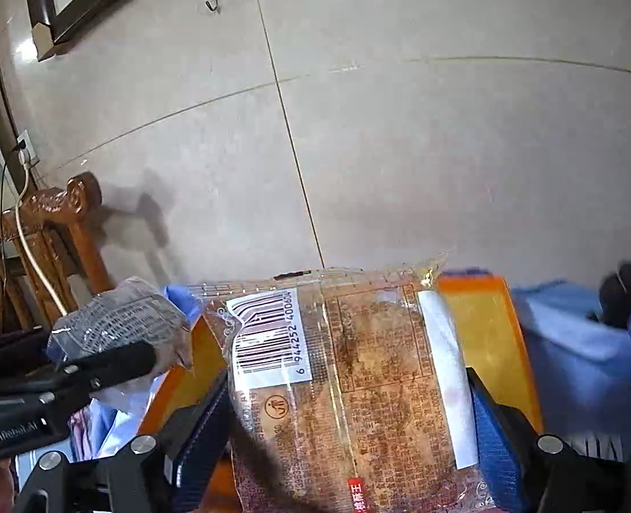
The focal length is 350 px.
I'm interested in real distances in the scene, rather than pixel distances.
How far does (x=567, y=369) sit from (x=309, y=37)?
47.4 centimetres

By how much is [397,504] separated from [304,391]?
42 millimetres

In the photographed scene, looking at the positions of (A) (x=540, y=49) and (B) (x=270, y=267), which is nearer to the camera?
(A) (x=540, y=49)

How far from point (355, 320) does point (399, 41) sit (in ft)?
1.094

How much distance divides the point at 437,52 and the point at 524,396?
337mm

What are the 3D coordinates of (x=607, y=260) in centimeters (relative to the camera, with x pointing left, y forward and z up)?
(-38.5, 35.3, 0.2)

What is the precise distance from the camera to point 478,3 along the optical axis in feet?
0.859

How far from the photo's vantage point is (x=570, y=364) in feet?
1.022

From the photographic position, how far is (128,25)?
383 mm

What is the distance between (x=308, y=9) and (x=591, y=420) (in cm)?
53.7

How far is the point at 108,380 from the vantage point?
0.478ft

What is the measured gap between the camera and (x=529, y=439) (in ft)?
0.216

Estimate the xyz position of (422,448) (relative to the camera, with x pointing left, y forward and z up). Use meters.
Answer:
(-0.029, 0.083, -0.053)

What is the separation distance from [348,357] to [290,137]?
0.370 metres

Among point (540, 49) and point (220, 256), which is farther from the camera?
point (220, 256)

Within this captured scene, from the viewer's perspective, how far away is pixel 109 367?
0.147 metres

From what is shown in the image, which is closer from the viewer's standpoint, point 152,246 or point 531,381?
point 531,381

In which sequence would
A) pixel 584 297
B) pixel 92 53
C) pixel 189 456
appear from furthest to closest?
pixel 92 53, pixel 584 297, pixel 189 456

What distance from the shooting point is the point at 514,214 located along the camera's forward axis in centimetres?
37.6

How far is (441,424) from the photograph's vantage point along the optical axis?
0.086m

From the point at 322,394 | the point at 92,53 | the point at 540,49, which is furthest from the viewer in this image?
the point at 92,53

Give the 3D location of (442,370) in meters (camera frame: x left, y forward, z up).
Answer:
(-0.036, 0.093, -0.033)

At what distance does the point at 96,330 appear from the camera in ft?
0.541
